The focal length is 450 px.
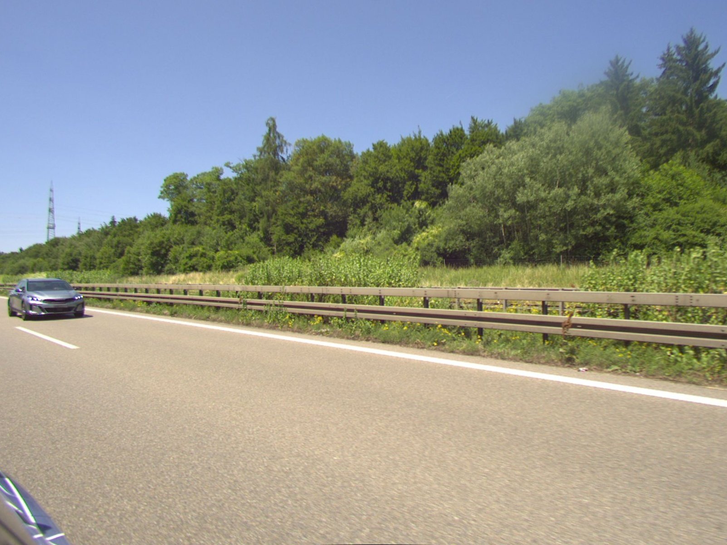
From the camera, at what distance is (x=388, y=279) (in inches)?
511

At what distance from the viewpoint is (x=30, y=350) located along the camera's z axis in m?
9.68

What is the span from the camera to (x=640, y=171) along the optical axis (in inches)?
1372

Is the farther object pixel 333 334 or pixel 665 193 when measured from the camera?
pixel 665 193

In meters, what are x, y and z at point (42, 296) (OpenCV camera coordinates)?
(-13.09, 0.94, 18.95)

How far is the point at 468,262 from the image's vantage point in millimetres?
43800

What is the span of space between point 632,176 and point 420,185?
47.2 meters

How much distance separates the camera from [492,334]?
27.5 ft

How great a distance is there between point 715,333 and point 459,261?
37.1m

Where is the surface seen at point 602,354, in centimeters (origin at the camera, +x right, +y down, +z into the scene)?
(362, 120, 674)

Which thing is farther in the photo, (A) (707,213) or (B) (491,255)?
(B) (491,255)

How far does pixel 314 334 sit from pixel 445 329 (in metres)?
3.43

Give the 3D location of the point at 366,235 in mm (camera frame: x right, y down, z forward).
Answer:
(550, -5499, 68847)

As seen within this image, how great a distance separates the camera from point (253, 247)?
79.4 meters

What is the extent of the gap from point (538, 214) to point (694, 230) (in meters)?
10.3

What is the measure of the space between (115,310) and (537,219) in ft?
95.8

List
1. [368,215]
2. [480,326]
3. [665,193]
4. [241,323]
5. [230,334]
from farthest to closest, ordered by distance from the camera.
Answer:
1. [368,215]
2. [665,193]
3. [241,323]
4. [230,334]
5. [480,326]

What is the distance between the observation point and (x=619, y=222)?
111ft

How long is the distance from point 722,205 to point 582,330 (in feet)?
114

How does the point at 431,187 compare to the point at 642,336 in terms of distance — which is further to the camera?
the point at 431,187

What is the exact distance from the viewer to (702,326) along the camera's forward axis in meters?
6.04

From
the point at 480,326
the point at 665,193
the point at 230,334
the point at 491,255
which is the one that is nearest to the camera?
the point at 480,326

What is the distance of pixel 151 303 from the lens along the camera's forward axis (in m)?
18.9
